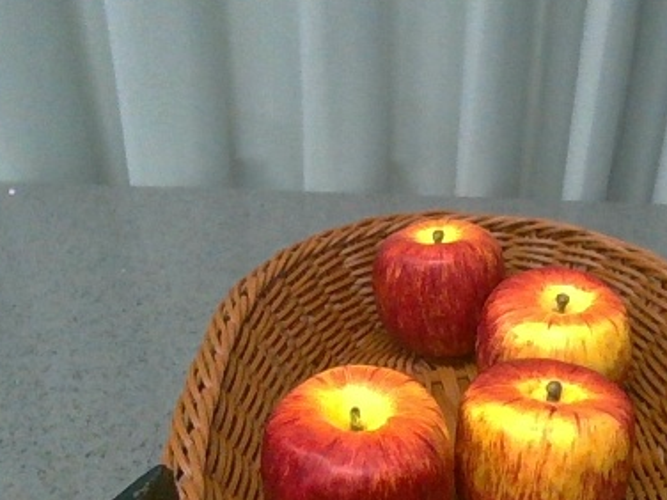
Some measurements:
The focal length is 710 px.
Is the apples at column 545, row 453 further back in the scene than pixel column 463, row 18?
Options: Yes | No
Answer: No
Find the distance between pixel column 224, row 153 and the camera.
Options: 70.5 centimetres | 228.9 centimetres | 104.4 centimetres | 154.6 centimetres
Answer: 70.5 centimetres
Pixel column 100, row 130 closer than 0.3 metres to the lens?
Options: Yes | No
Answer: No
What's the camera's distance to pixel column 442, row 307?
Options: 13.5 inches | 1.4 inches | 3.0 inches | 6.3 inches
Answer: 13.5 inches
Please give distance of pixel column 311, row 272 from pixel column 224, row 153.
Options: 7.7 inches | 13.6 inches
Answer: 13.6 inches
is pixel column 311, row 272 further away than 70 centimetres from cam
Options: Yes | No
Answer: No
